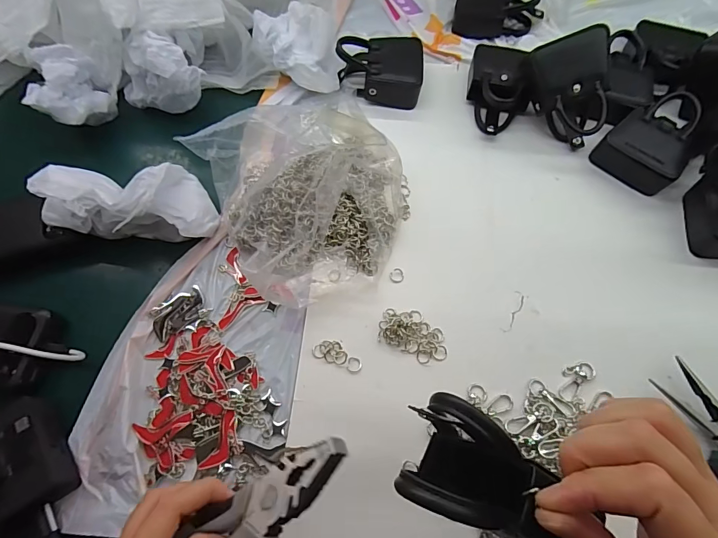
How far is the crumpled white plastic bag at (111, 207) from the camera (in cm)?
36.1
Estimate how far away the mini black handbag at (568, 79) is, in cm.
39.1
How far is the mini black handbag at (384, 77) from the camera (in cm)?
44.5
